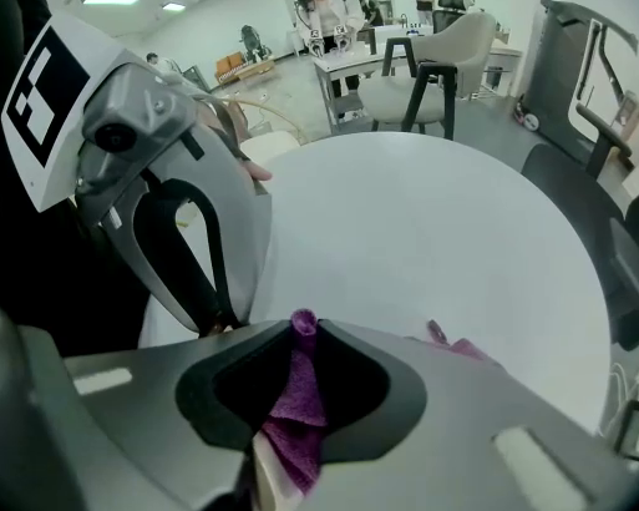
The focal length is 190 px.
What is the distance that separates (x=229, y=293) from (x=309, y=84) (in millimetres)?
3260

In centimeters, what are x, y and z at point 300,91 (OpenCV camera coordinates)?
(-23.5, -232.9, 207.7)

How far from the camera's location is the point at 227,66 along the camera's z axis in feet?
8.841

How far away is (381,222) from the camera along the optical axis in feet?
0.564

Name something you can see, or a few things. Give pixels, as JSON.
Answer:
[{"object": "purple cloth", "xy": [300, 404]}]

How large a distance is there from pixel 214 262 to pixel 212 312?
0.035 meters

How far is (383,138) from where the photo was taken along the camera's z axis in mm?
210

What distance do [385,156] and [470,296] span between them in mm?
170

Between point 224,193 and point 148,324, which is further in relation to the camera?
point 148,324

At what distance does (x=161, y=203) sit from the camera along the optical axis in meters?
0.083

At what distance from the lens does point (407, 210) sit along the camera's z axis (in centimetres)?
16.9

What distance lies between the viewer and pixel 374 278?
0.156m

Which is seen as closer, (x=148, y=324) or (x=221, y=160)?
(x=221, y=160)

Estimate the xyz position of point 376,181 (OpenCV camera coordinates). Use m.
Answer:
(0.063, -0.079, 0.190)

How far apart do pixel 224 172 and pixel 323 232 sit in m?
0.120

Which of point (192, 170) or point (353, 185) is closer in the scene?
point (192, 170)

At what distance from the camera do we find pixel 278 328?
0.329 ft

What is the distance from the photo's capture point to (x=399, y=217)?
169mm
